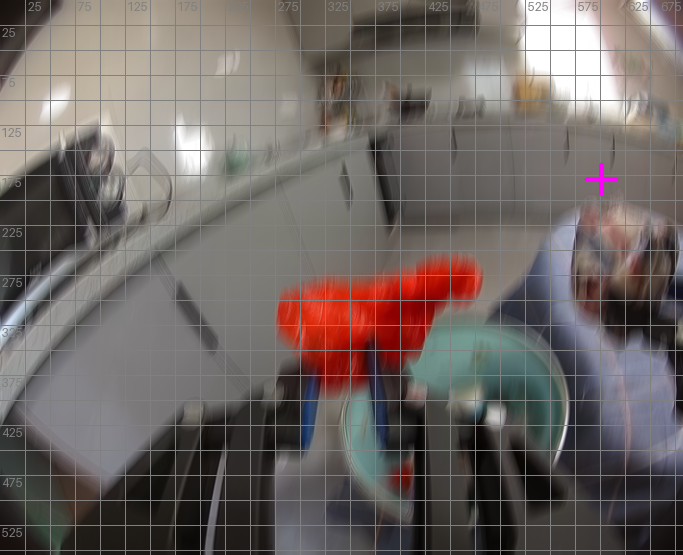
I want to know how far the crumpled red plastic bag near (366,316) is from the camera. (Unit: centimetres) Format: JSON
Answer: {"value_cm": 11.2}
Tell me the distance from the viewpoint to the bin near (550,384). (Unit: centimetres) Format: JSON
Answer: {"value_cm": 17.6}
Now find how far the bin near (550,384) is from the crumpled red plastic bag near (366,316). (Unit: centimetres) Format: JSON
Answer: {"value_cm": 21.5}
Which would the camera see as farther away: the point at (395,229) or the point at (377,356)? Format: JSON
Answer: {"value": "point at (395,229)"}
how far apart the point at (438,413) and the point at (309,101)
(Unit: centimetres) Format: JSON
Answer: {"value_cm": 217.1}
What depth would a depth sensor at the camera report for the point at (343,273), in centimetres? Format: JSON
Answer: {"value_cm": 101.4}
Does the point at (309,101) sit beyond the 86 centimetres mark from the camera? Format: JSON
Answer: {"value": true}
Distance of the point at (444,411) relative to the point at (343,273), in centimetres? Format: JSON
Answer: {"value_cm": 95.1}
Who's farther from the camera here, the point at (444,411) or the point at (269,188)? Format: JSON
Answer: {"value": "point at (269,188)"}
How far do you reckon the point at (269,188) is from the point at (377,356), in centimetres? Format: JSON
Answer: {"value_cm": 62.3}
